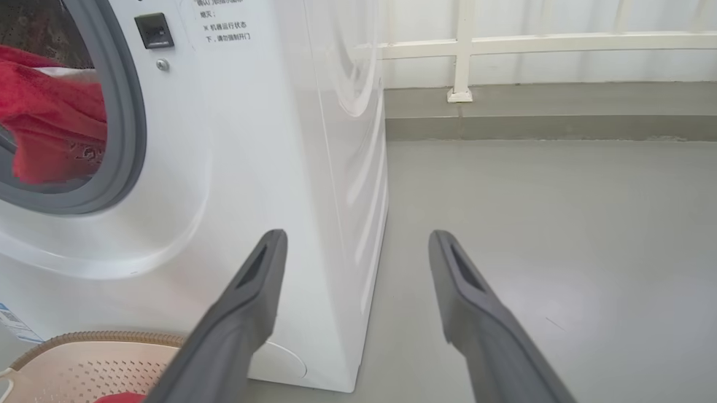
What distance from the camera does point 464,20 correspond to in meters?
1.059

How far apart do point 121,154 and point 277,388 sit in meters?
0.384

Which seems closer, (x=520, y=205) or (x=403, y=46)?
(x=520, y=205)

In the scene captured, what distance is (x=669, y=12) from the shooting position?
995 millimetres

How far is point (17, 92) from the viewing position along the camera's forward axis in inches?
10.80

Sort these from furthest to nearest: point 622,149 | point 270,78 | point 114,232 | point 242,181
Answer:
point 622,149
point 114,232
point 242,181
point 270,78

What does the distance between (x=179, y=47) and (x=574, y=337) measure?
62.7 centimetres

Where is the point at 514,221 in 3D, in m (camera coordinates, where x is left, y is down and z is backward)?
(-0.333, 0.044, -0.778)

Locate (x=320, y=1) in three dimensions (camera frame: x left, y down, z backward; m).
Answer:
(0.031, -0.161, -0.291)

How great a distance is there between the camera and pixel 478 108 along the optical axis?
1.103 metres

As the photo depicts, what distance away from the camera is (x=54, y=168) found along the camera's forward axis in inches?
13.00

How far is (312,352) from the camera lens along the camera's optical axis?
42.3cm

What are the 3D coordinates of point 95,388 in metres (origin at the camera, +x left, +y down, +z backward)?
(0.370, 0.263, -0.475)

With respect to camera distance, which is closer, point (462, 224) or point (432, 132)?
point (462, 224)

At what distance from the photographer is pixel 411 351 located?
1.803ft

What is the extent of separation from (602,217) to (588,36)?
0.580 m

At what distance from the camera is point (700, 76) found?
1142 millimetres

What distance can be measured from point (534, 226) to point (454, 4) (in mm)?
727

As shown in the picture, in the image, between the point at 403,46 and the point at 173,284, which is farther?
the point at 403,46

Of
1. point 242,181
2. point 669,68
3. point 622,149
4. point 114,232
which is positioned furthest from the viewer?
point 669,68

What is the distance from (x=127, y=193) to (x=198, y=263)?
0.323 feet

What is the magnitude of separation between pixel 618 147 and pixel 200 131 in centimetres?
109.0

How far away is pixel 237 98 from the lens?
0.247 meters
